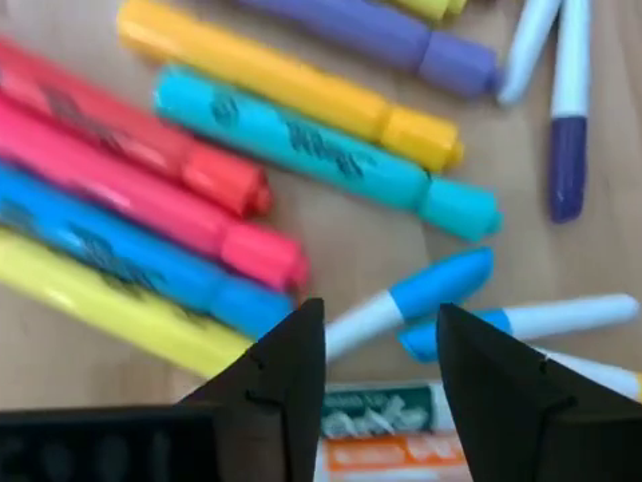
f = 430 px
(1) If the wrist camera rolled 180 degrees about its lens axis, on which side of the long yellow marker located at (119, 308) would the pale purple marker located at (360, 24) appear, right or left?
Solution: left
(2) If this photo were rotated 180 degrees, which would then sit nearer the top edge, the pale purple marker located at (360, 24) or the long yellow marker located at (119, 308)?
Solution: the long yellow marker
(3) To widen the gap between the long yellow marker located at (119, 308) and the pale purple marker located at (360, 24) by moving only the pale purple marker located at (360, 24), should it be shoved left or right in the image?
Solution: right
